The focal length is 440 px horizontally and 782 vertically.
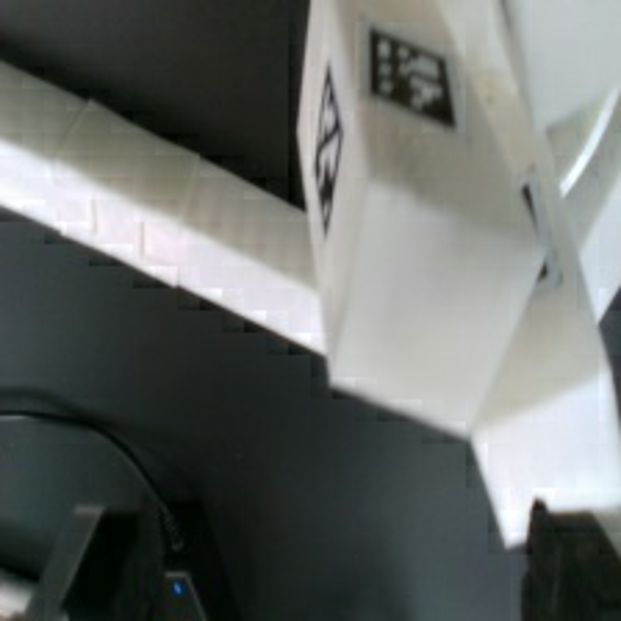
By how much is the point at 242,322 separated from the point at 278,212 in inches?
2.23

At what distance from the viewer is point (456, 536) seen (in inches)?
12.03

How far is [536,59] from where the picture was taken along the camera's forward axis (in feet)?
0.27

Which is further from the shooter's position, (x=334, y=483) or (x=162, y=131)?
(x=334, y=483)

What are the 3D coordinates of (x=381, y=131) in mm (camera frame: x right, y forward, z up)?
(14, 93, 21)

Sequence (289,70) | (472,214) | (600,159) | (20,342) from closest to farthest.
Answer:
1. (472,214)
2. (600,159)
3. (289,70)
4. (20,342)

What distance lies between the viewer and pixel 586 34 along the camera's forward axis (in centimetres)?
7.9

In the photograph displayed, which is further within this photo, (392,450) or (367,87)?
(392,450)

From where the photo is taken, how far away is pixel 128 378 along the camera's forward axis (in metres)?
0.28

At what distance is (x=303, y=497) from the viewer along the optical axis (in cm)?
30.7

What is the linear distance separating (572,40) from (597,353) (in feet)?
0.18

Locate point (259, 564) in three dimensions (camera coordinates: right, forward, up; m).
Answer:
(-0.044, 0.346, -0.115)

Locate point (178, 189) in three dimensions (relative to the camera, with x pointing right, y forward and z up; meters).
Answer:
(-0.060, 0.193, 0.029)

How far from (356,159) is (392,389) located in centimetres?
3.4

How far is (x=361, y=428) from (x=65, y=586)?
0.21m

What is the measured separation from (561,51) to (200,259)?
0.478 ft

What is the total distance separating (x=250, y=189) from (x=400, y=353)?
0.12 metres

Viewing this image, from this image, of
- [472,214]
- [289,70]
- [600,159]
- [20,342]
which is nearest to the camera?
[472,214]

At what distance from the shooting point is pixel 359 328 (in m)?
0.10

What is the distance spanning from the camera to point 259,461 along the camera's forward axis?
0.30m

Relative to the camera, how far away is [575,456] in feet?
0.41

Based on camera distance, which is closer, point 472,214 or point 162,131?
point 472,214

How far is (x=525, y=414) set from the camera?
12.0 cm
